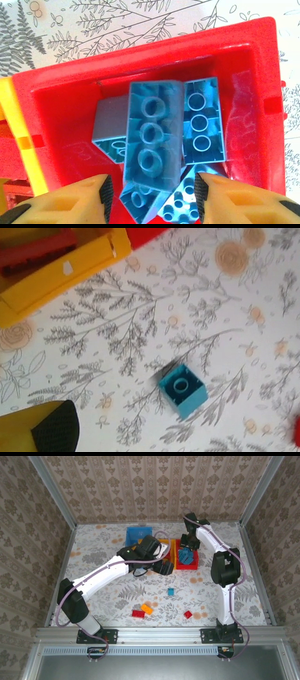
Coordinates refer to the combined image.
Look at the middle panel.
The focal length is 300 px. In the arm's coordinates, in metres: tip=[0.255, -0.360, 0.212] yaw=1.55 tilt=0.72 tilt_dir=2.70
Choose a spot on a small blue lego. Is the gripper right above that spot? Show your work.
Small blue lego: at (183, 390)
Going straight down, the gripper lands at: (117, 381)
Offset right in the image ≈ 0.054 m
Offset up in the image ≈ -0.009 m
Image right, in the arm's axes = (cos(yaw), sin(yaw)) = (cos(1.55), sin(1.55)) = (0.021, 1.000)
Image up, in the arm's axes = (-sin(yaw), cos(yaw)) = (-1.000, 0.021)
Move = offset right * image right + offset up * image up = 0.054 * (0.021, 1.000) + (-0.009) * (-1.000, 0.021) = (0.010, 0.054) m
Goal = tip + move = (0.255, -0.360) + (0.010, 0.054) = (0.265, -0.306) m
Length of the move = sqrt(0.010^2 + 0.054^2) = 0.055 m
Lined up (within 0.02 m)? 0.055 >= 0.02, so no
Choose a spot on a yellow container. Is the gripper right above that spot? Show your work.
Yellow container: at (52, 264)
Going straight down, the gripper lands at: (117, 381)
Offset right in the image ≈ -0.058 m
Offset up in the image ≈ 0.090 m
Image right, in the arm's axes = (cos(yaw), sin(yaw)) = (cos(1.55), sin(1.55)) = (0.021, 1.000)
Image up, in the arm's axes = (-sin(yaw), cos(yaw)) = (-1.000, 0.021)
Move = offset right * image right + offset up * image up = -0.058 * (0.021, 1.000) + 0.090 * (-1.000, 0.021) = (-0.091, -0.056) m
Goal = tip + move = (0.255, -0.360) + (-0.091, -0.056) = (0.164, -0.416) m
Length of the move = sqrt((-0.091)^2 + (-0.056)^2) = 0.107 m
Lined up (within 0.02 m)? 0.107 >= 0.02, so no
